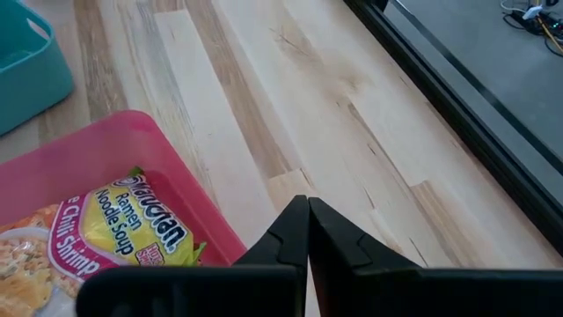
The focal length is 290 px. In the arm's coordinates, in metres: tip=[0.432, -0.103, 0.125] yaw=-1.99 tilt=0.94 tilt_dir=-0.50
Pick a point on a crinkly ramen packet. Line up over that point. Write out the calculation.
Crinkly ramen packet: pixel (110, 228)
Spot straight below the gripper: (276, 278)
Offset right in the image ≈ -0.106 m
Offset up in the image ≈ 0.014 m
Image right, in the arm's axes = (cos(yaw), sin(yaw)) = (cos(-1.99), sin(-1.99)) = (-0.407, -0.913)
Image up, in the arm's axes = (-sin(yaw), cos(yaw)) = (0.913, -0.407)
Move = offset right × image right + offset up × image up = -0.106 × (-0.407, -0.913) + 0.014 × (0.913, -0.407) = (0.056, 0.091) m
New position = tip + move = (0.432, -0.103) + (0.056, 0.091) = (0.488, -0.012) m
Distance to move = √(0.056² + 0.091²) = 0.107 m
Lined up before moving (within 0.02 m)? 0.107 ≥ 0.02, so no
